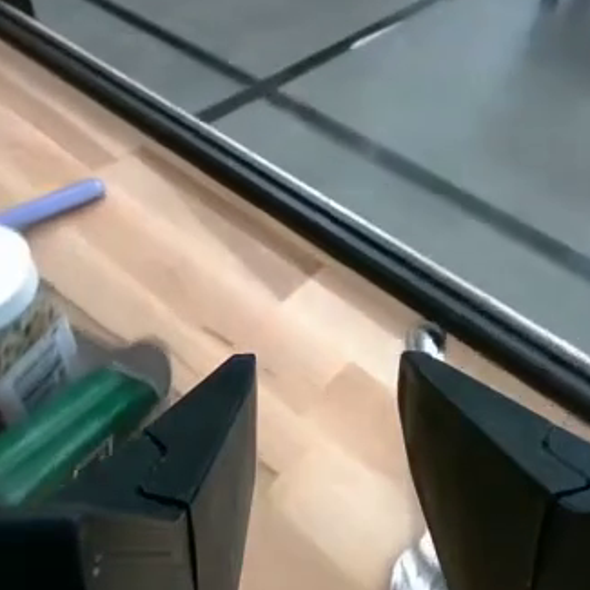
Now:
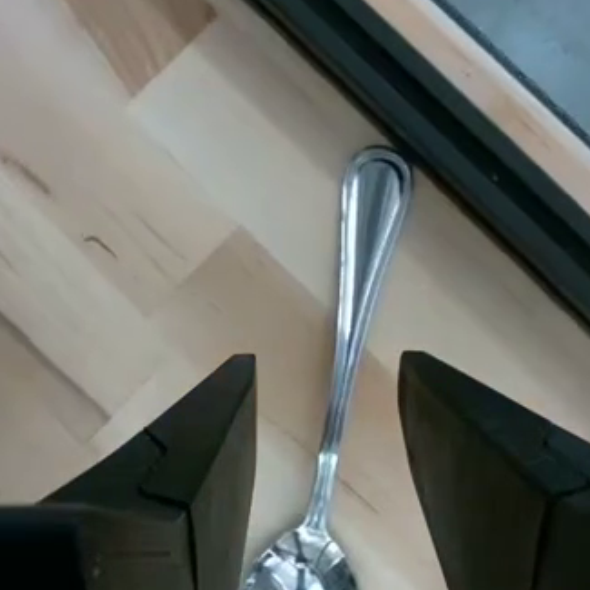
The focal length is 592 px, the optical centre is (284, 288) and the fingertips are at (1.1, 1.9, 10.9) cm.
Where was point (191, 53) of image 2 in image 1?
[312, 282]
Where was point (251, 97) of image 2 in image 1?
[348, 302]
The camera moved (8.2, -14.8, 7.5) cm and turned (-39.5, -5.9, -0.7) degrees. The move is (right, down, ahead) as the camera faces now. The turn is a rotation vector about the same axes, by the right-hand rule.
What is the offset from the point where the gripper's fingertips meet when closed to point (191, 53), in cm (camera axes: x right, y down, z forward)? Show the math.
Match in image 1: (312, 282)
Lens distortion: small
Without the rotation = (312, 282) rotated by (39.5, 5.9, 0.7) degrees = (398, -213)
Disparity in y = -213 − 53 = -266 px
Pixels from centre = -213 − 288 = -501 px
Depth = (focal length × move down − pixels from centre × move ahead) ÷ disparity = (592 × (-14.8) − (-501) × 7.5) ÷ (-266) = (-8761.6 − (-3757.5)) ÷ (-266) = -5004.1 ÷ (-266) = 18.8 cm
Right of the camera = (x − centre x) × depth ÷ focal length = (191 − 284) × 18.8 ÷ 592 = -3.0 cm
Down from the camera = (y − centre y) × depth ÷ focal length = (53 − 288) × 18.8 ÷ 592 = -7.5 cm
Offset = (right, down, depth) − fingertips = (-3.0, -7.5, 18.8) − (1.1, 1.9, 10.9) = (-4.1, -9.4, 7.9) cm
If I closed now, would that point be between the fingertips? no
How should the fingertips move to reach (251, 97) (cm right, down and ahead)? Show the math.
Match in image 1: (348, 302)
Lens distortion: small
Without the rotation = (348, 302) rotated by (39.5, 5.9, 0.7) degrees = (443, -181)
Disparity in y = -181 − 97 = -278 px
Pixels from centre = -181 − 288 = -469 px
Depth = (focal length × move down − pixels from centre × move ahead) ÷ disparity = (592 × (-14.8) − (-469) × 7.5) ÷ (-278) = (-8761.6 − (-3517.5)) ÷ (-278) = -5244.1 ÷ (-278) = 18.9 cm
Right of the camera = (x − centre x) × depth ÷ focal length = (251 − 284) × 18.9 ÷ 592 = -1.1 cm
Down from the camera = (y − centre y) × depth ÷ focal length = (97 − 288) × 18.9 ÷ 592 = -6.1 cm
Offset = (right, down, depth) − fingertips = (-1.1, -6.1, 18.9) − (1.1, 1.9, 10.9) = (-2.2, -8.0, 8.0) cm
If I closed now, would that point be between the fingertips? no
